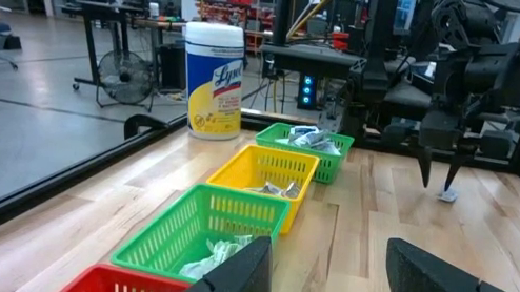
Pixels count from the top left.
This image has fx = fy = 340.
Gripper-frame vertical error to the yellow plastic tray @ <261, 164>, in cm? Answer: Down 9 centimeters
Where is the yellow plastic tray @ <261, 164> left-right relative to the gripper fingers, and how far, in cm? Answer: Left 7 centimeters
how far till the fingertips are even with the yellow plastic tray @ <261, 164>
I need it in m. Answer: About 0.42 meters
